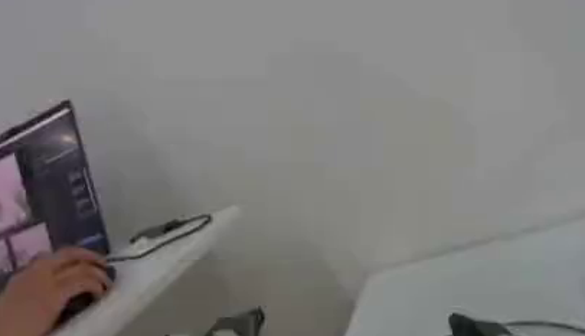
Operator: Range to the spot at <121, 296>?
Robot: Its depth is about 53.2 cm.
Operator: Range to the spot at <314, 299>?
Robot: Its depth is about 86.6 cm.
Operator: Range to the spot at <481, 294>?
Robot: Its depth is about 58.8 cm.
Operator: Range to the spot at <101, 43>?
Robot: Its depth is about 85.2 cm.
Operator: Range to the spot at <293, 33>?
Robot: Its depth is about 72.9 cm.
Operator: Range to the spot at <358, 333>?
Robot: Its depth is about 64.2 cm.
